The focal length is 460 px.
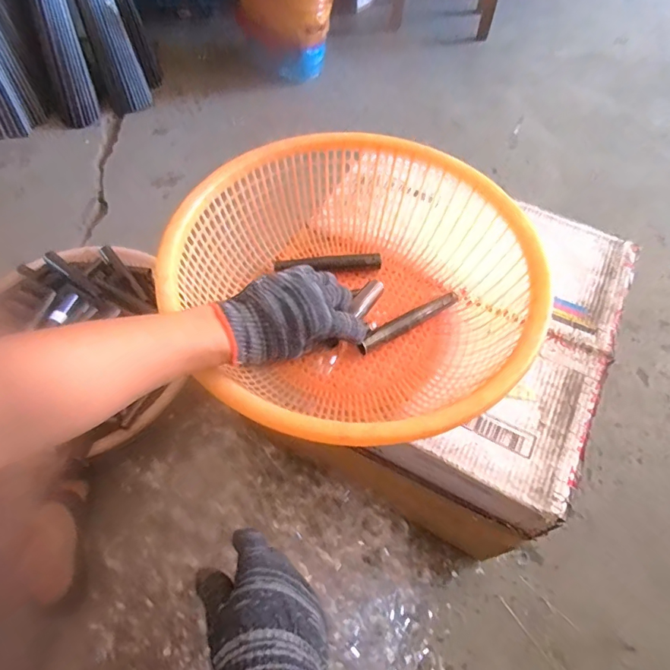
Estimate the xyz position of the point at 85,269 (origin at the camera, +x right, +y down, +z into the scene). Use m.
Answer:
(-0.452, -0.119, 0.830)

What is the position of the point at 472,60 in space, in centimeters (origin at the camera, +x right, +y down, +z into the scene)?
(42.7, -85.5, 142.8)

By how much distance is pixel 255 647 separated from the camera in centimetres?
28.7

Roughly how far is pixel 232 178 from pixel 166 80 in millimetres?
1148

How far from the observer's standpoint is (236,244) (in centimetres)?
60.4

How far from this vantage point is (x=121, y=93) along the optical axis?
1305mm

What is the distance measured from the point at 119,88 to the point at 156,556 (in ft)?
4.095

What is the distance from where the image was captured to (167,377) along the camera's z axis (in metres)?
0.355

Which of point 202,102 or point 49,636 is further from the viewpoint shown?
point 202,102

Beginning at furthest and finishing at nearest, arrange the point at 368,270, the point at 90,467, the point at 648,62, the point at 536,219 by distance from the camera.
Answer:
the point at 648,62 > the point at 90,467 > the point at 536,219 > the point at 368,270

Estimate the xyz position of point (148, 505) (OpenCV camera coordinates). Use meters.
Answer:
(-0.296, 0.271, 0.729)

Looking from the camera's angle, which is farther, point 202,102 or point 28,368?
point 202,102

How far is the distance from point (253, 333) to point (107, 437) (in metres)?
0.412

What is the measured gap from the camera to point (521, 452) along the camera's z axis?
50.8 centimetres

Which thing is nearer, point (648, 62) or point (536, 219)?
point (536, 219)

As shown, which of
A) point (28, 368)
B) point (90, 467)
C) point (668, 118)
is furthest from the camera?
point (668, 118)

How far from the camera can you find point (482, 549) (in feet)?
2.170

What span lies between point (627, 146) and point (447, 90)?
1.666ft

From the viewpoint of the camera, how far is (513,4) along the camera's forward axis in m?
1.585

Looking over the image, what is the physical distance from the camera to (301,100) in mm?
1322

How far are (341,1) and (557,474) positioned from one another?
1853mm

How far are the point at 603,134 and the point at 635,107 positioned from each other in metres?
0.178

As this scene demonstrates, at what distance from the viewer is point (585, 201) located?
1.085 m
